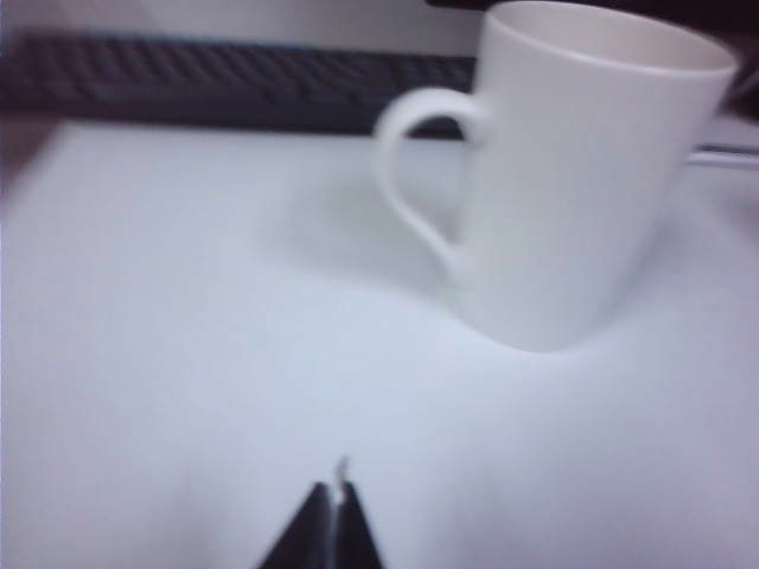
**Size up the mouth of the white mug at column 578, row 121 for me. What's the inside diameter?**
Approx. 7.8 cm

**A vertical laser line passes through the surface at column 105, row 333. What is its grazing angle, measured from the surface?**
Approx. 90 deg

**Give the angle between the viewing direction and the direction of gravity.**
Approx. 51 deg

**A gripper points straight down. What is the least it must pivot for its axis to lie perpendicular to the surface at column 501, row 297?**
Approx. 86 deg

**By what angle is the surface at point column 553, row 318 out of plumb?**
Approx. 2 deg

